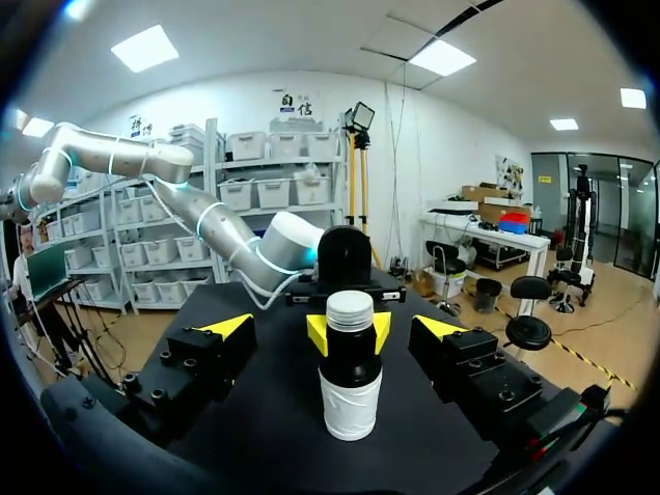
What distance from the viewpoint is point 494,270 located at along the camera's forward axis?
246.5cm

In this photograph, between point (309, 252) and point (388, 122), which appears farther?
point (388, 122)

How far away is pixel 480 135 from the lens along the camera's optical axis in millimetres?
2688

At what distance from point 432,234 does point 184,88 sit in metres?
3.689

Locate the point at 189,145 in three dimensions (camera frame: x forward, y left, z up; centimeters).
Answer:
(145.5, 122.1, 86.7)

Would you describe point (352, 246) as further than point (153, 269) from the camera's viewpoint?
No

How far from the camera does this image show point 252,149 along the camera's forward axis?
159.2 cm

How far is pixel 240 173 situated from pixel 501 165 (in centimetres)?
429.0

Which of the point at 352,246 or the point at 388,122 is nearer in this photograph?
the point at 352,246

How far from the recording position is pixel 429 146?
2.492 metres

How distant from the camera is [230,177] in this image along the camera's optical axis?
1953 millimetres

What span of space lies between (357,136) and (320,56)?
1.092m

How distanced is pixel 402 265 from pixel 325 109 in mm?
2125

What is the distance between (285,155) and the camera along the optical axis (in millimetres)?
1730

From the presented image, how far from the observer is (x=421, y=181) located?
2565mm

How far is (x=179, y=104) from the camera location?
167.5cm

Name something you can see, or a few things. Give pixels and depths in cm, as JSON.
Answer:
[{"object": "cap", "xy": [349, 306], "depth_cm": 17.0}]

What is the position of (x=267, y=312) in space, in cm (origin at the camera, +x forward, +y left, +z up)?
(52.2, 15.9, -16.5)
